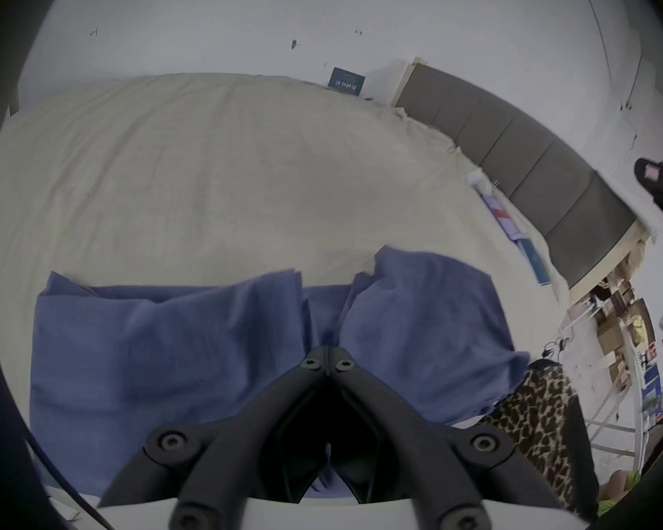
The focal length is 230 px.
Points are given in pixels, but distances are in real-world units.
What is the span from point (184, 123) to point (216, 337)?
352mm

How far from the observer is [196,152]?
0.241 meters

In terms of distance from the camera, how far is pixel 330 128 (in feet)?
1.393

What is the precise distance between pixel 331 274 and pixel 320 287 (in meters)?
0.023

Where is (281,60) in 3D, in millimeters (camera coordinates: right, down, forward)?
(-219, -888, 705)

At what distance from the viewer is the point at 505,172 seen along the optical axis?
1.719 feet

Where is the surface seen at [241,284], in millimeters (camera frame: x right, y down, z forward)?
(-64, 15, 154)

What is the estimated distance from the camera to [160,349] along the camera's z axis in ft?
0.380

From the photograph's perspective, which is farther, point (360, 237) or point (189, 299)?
point (360, 237)

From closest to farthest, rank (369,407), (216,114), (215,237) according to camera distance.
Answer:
1. (369,407)
2. (215,237)
3. (216,114)

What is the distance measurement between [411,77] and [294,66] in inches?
22.16

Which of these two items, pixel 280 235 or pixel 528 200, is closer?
pixel 280 235

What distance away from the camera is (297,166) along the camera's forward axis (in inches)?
11.56

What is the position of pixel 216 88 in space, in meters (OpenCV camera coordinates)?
(-0.308, -0.464, 0.430)

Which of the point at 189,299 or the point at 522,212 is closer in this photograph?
the point at 189,299

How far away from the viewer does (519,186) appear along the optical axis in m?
0.492

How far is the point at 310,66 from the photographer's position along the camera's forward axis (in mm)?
766

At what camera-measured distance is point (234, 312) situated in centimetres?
14.4

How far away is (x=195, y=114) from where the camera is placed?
30.2 centimetres

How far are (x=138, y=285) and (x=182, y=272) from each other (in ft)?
0.129

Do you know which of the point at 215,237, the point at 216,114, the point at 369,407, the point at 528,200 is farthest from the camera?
the point at 528,200

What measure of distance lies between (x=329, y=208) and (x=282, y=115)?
290 mm

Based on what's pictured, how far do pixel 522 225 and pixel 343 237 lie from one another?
0.561 meters
